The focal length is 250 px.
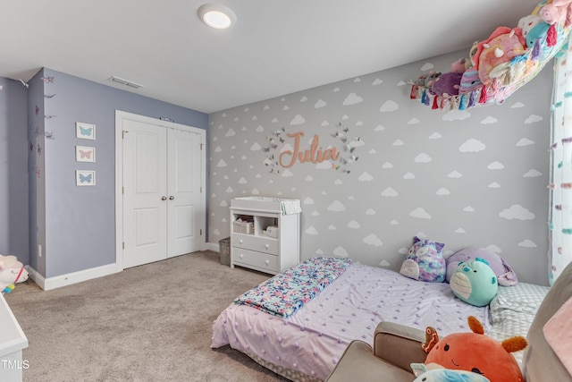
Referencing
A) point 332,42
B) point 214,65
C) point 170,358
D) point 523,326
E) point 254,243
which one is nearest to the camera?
point 523,326

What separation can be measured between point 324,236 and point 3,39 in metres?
3.47

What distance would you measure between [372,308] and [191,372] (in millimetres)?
1205

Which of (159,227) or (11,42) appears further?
(159,227)

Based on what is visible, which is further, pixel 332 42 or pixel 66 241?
pixel 66 241

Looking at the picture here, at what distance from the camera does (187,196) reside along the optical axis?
13.0 feet

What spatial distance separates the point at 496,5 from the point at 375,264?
7.45 feet

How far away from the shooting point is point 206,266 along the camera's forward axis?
3.41 metres

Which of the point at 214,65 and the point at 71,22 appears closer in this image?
the point at 71,22

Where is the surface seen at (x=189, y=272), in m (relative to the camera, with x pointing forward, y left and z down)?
(3.17, 1.23, 1.03)

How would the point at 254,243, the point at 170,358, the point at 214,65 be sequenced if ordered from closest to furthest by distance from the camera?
the point at 170,358, the point at 214,65, the point at 254,243

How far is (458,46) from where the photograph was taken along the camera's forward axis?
7.05 ft

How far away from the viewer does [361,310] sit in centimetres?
166

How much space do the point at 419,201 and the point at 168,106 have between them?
11.6ft

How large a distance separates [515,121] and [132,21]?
120 inches

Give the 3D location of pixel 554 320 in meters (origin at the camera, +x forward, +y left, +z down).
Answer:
(0.61, -0.66, 0.32)

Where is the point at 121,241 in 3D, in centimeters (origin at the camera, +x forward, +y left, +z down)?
(320, 211, 64)

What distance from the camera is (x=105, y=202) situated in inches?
120

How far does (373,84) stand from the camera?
2.65m

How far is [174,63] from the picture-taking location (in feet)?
8.12

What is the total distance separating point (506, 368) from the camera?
28.3 inches

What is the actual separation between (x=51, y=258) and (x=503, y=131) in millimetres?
4490

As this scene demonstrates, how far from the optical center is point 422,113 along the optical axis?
2.39m
